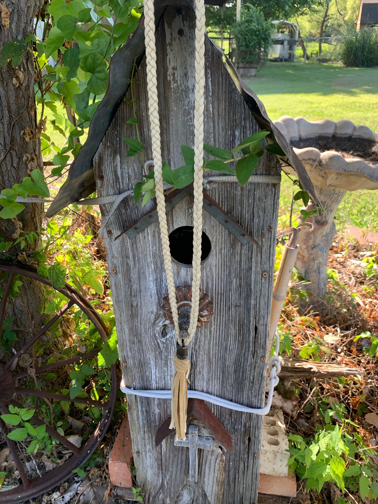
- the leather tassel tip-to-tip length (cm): 11.8
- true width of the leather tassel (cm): 2.0
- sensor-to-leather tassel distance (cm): 68.5
